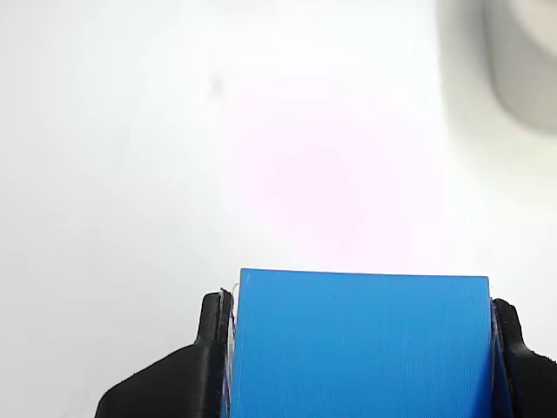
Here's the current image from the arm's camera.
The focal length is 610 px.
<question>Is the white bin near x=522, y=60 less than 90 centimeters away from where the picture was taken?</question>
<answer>yes</answer>
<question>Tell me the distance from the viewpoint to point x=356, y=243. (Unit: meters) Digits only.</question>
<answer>0.350</answer>
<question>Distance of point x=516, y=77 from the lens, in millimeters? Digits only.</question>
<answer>408</answer>
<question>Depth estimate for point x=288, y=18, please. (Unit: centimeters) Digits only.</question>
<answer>42.4</answer>
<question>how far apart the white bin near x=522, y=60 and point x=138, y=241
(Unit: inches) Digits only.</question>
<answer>11.3</answer>
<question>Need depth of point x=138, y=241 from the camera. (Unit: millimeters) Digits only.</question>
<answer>337</answer>
